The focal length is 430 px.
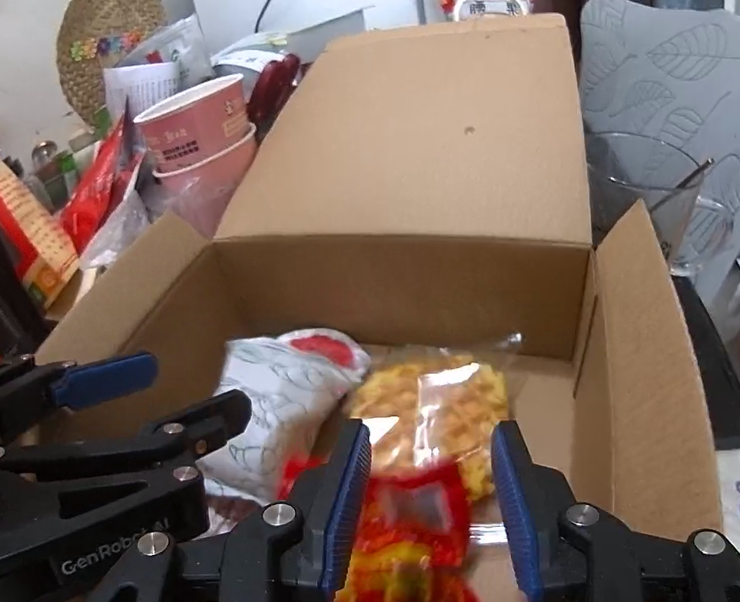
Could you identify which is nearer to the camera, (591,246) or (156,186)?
(591,246)

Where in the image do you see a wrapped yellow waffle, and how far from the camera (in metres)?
[433,407], 0.206 metres

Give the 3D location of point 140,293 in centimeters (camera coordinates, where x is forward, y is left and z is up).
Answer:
(22.7, 13.4, 0.5)

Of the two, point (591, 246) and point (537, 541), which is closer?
point (537, 541)

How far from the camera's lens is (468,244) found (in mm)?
215

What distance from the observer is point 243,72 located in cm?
45.0

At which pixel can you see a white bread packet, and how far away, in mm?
(272, 407), 200 mm

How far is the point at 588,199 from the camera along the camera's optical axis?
0.202 meters

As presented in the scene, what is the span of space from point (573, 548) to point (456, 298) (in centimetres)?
18.4

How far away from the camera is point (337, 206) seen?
0.824ft

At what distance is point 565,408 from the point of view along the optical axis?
22.0 centimetres

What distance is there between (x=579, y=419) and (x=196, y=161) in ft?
0.947

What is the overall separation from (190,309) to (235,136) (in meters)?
0.125

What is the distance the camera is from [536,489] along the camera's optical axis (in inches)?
3.11

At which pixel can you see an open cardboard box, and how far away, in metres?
(644,329), 0.121 metres

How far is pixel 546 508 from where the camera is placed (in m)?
0.073

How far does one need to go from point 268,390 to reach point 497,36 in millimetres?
312

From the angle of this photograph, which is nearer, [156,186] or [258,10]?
[156,186]

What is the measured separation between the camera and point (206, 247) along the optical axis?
0.271 m

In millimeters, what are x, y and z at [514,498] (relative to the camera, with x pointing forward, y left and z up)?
(79, -29, -41)
